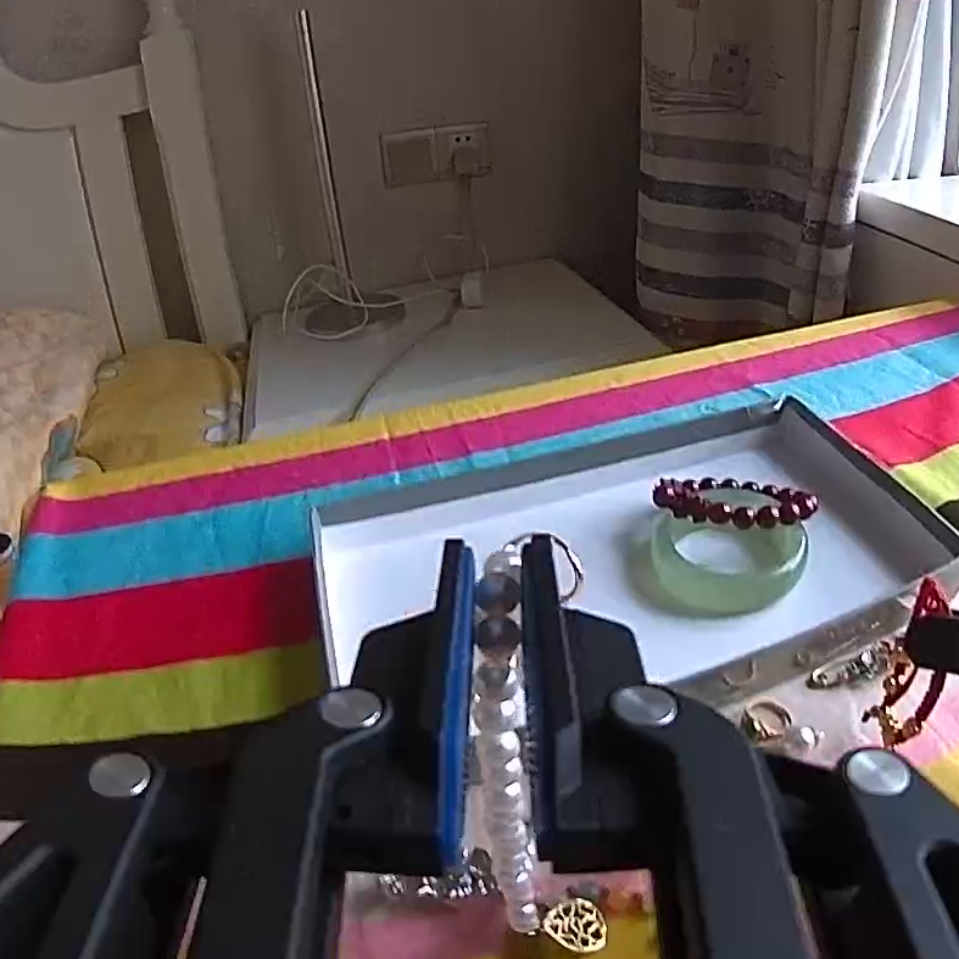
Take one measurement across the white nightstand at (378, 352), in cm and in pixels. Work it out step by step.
True size ≈ 52.3 cm
Opposite edges: (247, 379), (614, 305)
Size in pixels = √((614 - 247)² + (379 - 305)²) = 374 px
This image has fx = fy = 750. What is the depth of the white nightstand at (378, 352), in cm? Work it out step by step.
Distance from the camera = focal length × true size / size in pixels = 750 × 52.3 / 374 = 104.9 cm
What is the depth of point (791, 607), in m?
0.327
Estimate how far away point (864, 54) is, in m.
0.642
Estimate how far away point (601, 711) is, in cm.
7.8
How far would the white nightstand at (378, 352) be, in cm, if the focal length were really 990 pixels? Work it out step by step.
Distance from the camera = focal length × true size / size in pixels = 990 × 52.3 / 374 = 138.4 cm
